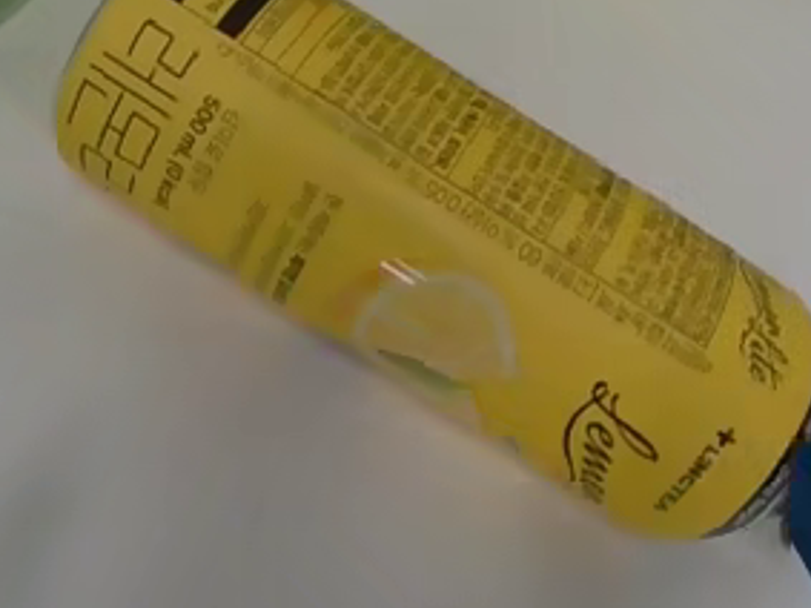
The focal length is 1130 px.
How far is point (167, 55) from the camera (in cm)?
22.1
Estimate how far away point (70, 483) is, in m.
0.24
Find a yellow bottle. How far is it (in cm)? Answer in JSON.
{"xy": [262, 119], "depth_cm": 22.0}
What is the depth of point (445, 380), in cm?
23.0
